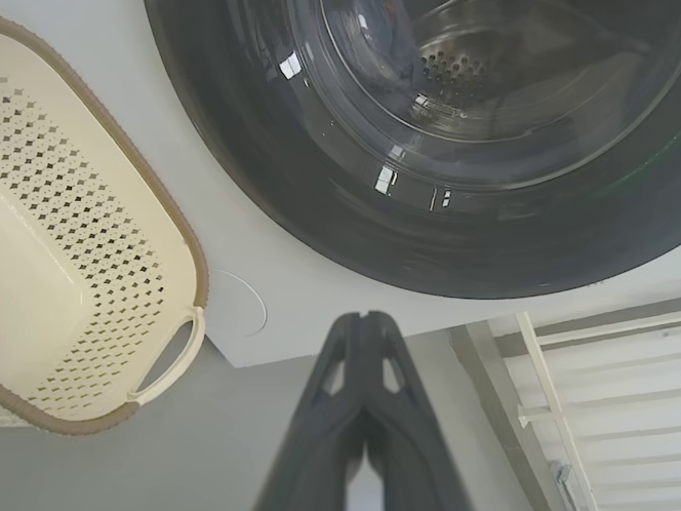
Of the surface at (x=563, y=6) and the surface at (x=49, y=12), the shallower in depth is the surface at (x=563, y=6).
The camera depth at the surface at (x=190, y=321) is 0.467 metres.
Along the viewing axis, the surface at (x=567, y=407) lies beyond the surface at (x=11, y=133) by 1.202 metres.
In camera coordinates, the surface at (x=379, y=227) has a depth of 0.419 metres.
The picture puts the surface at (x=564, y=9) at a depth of 0.344 metres.
